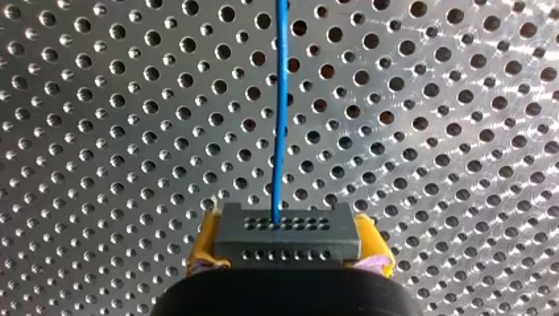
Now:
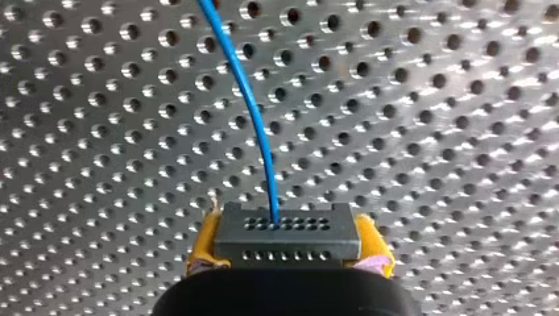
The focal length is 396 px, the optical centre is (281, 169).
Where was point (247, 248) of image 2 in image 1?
on the gripper
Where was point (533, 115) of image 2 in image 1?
out of view
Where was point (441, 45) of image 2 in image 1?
[544, 150]
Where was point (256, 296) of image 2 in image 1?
on the gripper
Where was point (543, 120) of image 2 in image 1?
out of view
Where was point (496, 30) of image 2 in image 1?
out of view
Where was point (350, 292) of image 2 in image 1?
on the gripper
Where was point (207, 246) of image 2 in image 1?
on the gripper
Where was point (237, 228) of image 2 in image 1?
on the gripper
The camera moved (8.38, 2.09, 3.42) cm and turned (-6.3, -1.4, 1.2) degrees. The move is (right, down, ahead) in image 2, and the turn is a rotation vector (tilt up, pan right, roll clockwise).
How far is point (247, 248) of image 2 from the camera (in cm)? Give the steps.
Match in image 1: it moves with the camera, so can't triangulate
Estimated depth ≈ 11.1 cm
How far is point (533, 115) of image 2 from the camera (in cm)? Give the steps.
Match in image 1: out of view, so can't triangulate
Estimated depth ≈ 21.2 cm
